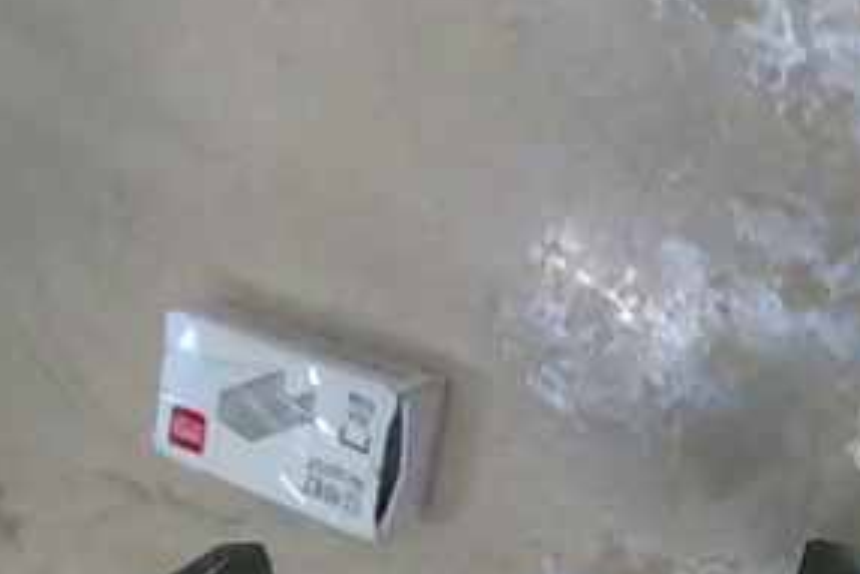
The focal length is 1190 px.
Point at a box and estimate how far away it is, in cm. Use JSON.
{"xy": [320, 425], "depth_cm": 21.9}
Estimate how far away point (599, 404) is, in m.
0.211
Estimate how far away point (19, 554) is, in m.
0.287
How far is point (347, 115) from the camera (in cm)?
22.2
